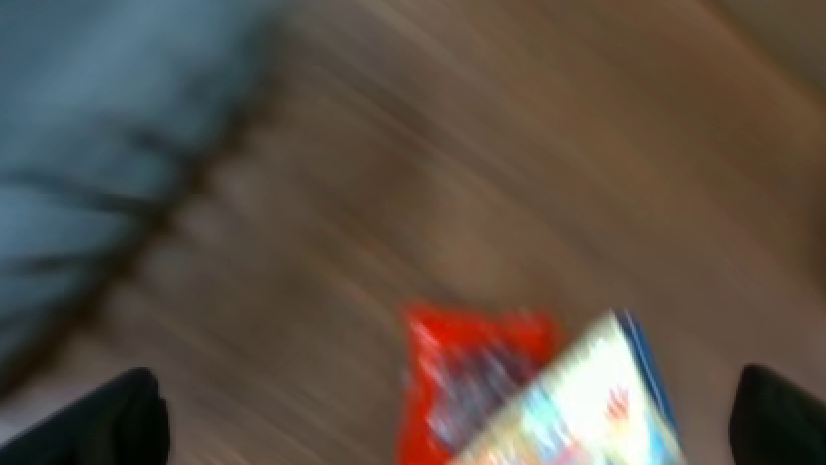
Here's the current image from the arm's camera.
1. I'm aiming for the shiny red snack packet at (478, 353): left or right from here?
That's right.
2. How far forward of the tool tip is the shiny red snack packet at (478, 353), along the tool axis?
Roughly 29.4 centimeters ahead of the tips.
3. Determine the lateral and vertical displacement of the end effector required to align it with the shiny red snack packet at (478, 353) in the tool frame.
Go 2.0 centimeters to the right and 25.3 centimeters down.
